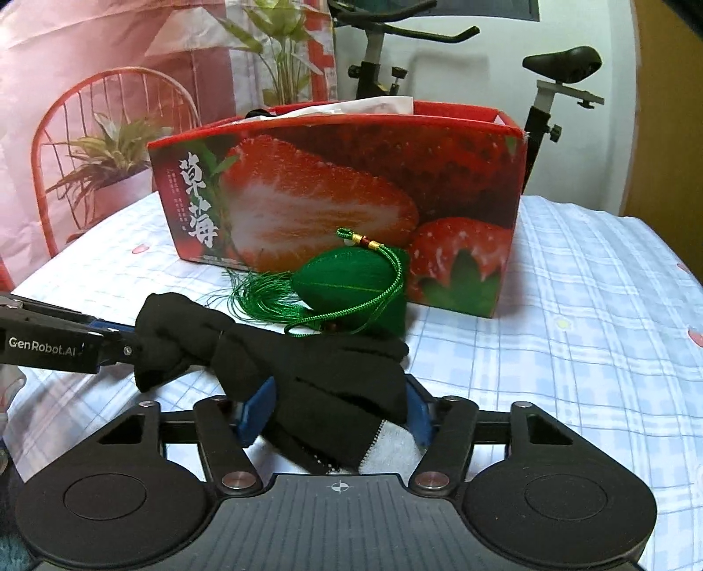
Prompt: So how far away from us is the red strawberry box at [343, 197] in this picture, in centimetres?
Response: 19.9

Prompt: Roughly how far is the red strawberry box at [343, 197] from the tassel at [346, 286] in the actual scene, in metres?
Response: 0.059

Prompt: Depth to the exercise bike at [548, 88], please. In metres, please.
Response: 0.595

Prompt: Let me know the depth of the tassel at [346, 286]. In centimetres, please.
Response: 18.6

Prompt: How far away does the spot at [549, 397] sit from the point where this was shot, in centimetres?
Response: 14.6

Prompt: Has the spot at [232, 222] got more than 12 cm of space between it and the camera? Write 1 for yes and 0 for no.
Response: 1

